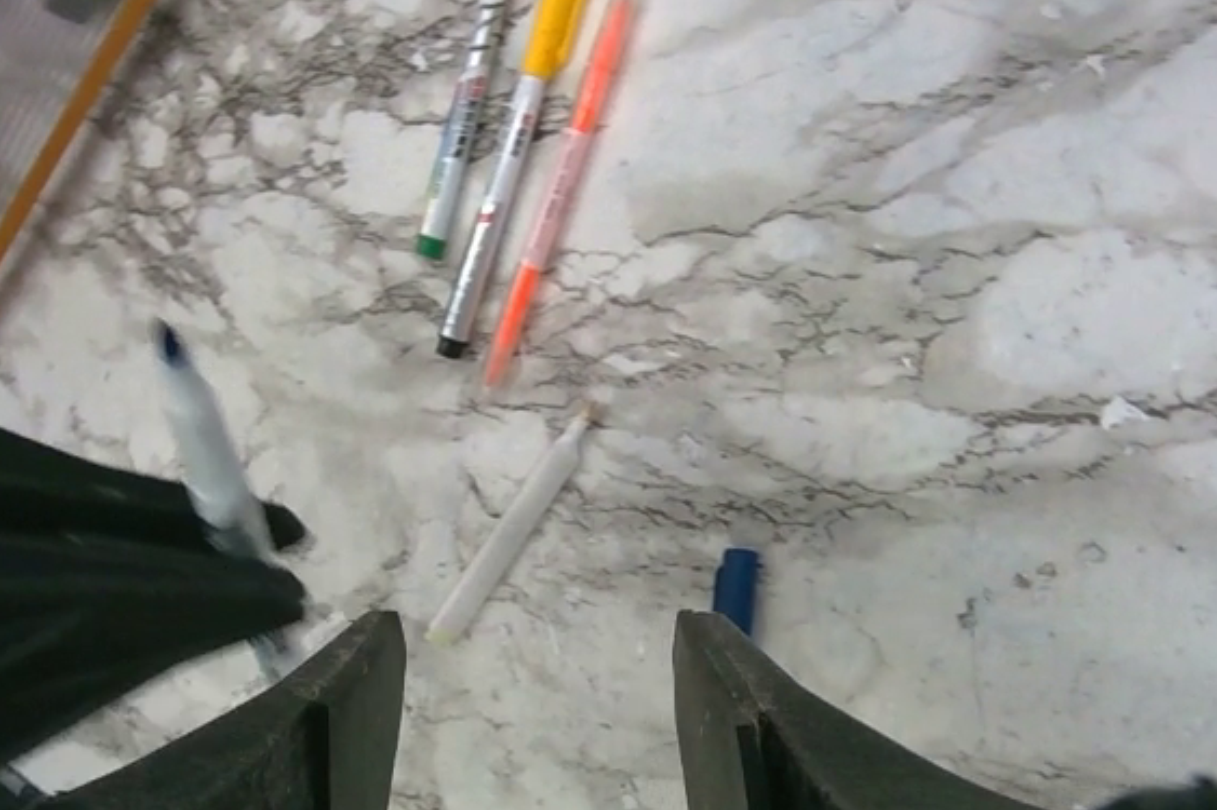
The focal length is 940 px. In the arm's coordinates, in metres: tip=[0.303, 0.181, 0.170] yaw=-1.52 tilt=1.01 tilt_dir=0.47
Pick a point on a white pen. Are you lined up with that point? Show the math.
White pen: pixel (230, 513)
Spot straight below the gripper: (839, 576)
Offset right in the image ≈ -0.063 m
Offset up in the image ≈ 0.018 m
Image right, in the arm's axes = (cos(yaw), sin(yaw)) = (cos(-1.52), sin(-1.52)) = (0.051, -0.999)
Image up, in the arm's axes = (-sin(yaw), cos(yaw)) = (0.999, 0.051)
Move = offset right × image right + offset up × image up = -0.063 × (0.051, -0.999) + 0.018 × (0.999, 0.051) = (0.015, 0.064) m
Goal = tip + move = (0.303, 0.181) + (0.015, 0.064) = (0.318, 0.245) m
Length of the move = √(0.015² + 0.064²) = 0.066 m
Lined up (within 0.02 m)? 0.066 ≥ 0.02, so no
